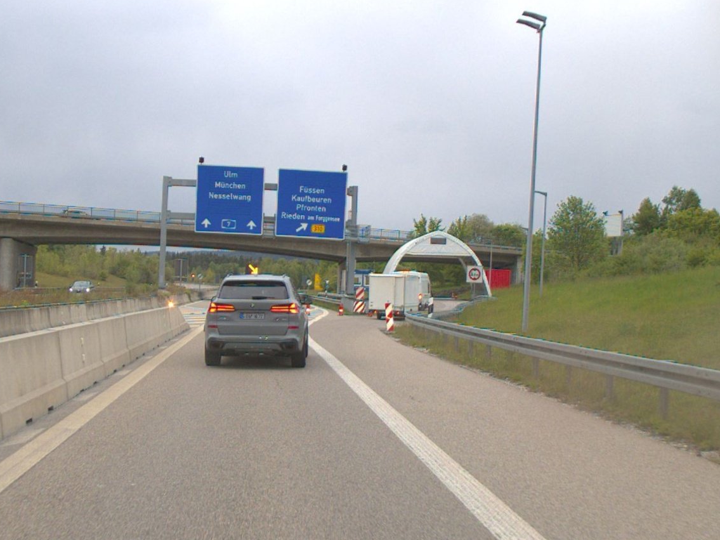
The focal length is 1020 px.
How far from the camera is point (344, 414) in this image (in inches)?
502

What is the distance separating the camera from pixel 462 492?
797 cm

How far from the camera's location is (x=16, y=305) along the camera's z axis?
2805cm

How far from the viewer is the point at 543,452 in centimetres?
1003

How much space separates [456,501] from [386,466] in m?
1.50

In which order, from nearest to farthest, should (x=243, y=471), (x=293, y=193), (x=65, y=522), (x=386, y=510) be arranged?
(x=65, y=522), (x=386, y=510), (x=243, y=471), (x=293, y=193)

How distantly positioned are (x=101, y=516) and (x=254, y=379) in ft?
35.0

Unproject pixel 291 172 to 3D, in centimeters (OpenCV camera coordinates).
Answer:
(-535, -723, 7943)

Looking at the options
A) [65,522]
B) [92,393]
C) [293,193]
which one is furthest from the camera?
[293,193]

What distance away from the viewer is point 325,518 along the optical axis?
22.6ft

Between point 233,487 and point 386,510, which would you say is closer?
point 386,510

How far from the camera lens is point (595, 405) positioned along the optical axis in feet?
46.7

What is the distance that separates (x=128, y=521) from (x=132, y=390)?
8776 millimetres

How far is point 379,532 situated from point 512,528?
35.6 inches

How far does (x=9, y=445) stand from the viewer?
9551 mm

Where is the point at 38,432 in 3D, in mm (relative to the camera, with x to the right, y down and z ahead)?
(-3348, 1618, 10434)

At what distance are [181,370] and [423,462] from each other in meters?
10.5

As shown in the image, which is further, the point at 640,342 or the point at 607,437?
the point at 640,342

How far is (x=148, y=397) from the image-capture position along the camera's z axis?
46.6ft

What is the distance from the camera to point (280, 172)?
260 feet

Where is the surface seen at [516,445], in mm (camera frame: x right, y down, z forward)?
(1570, 1684, 10445)

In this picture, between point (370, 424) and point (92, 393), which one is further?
point (92, 393)

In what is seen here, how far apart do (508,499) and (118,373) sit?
38.2 ft
